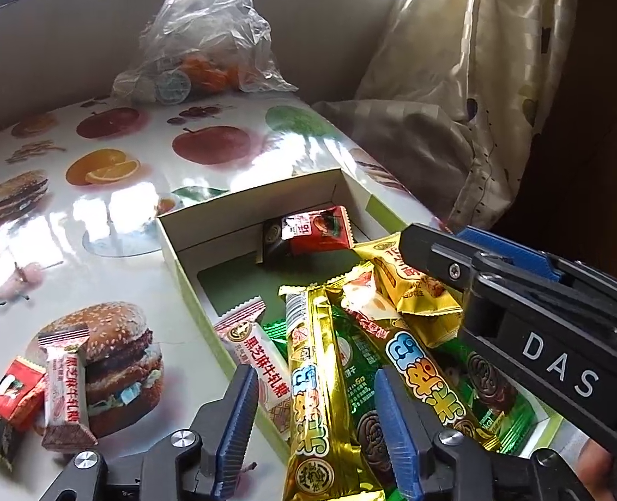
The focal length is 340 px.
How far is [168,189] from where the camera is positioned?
0.869ft

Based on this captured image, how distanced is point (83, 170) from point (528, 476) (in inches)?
14.68

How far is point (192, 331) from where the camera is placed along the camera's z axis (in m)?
0.183

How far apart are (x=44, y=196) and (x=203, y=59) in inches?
9.79

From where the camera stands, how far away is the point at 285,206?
0.828 ft

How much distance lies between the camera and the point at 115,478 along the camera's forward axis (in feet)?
0.191

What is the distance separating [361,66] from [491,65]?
27.6cm

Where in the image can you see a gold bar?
(321,403)

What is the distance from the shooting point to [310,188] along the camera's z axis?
0.845 ft

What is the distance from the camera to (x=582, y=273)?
0.349 feet

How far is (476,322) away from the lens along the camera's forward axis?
0.072 meters

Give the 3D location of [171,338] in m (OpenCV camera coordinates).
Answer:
(-0.079, 0.049, 0.176)

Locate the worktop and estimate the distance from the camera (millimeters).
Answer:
[43, 229], 212 millimeters

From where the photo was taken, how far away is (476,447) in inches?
2.57

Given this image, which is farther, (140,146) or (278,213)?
(140,146)

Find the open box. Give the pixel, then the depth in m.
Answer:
(207, 207), 0.208 m

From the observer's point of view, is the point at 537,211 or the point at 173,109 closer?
the point at 173,109

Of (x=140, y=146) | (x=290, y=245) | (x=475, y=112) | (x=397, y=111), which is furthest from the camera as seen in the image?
(x=397, y=111)

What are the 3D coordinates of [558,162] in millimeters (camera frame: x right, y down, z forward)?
(562, -221, 588)

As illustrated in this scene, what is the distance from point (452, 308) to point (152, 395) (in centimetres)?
16.8
